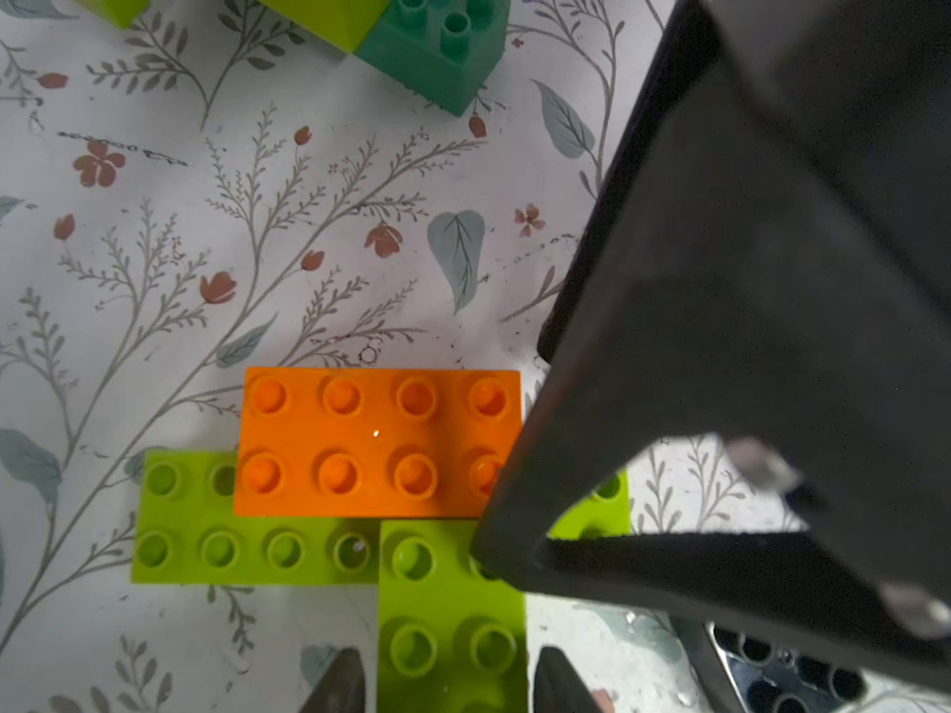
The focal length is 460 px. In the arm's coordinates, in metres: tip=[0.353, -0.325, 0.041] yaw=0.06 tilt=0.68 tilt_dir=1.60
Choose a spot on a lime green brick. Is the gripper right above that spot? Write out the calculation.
Lime green brick: at (448, 645)
Going straight down, the gripper lands at: (456, 670)
Gap right in the picture ~ -0.002 m
Gap up in the picture ~ 0.006 m
Picture right, in the arm's axes = (cos(yaw), sin(yaw)) = (cos(0.06), sin(0.06)) = (0.998, 0.060)
Picture up, in the arm's axes = (-sin(yaw), cos(yaw)) = (-0.060, 0.998)
Move = gap right * picture right + gap up * picture up = -0.002 * (0.998, 0.060) + 0.006 * (-0.060, 0.998) = (-0.002, 0.006) m
Goal = tip + move = (0.353, -0.325) + (-0.002, 0.006) = (0.351, -0.319) m
Length of the move = sqrt((-0.002)**2 + 0.006**2) = 0.006 m
Lined up (within 0.02 m)? 0.006 < 0.02, so yes
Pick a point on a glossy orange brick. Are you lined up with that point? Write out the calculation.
Glossy orange brick: at (380, 439)
Going straight down, the gripper lands at: (456, 670)
Gap right in the picture ~ -0.016 m
Gap up in the picture ~ 0.045 m
Picture right, in the arm's axes = (cos(yaw), sin(yaw)) = (cos(0.06), sin(0.06)) = (0.998, 0.060)
Picture up, in the arm's axes = (-sin(yaw), cos(yaw)) = (-0.060, 0.998)
Move = gap right * picture right + gap up * picture up = -0.016 * (0.998, 0.060) + 0.045 * (-0.060, 0.998) = (-0.019, 0.044) m
Goal = tip + move = (0.353, -0.325) + (-0.019, 0.044) = (0.334, -0.281) m
Length of the move = sqrt((-0.019)**2 + 0.044**2) = 0.048 m
Lined up (within 0.02 m)? 0.048 >= 0.02, so no
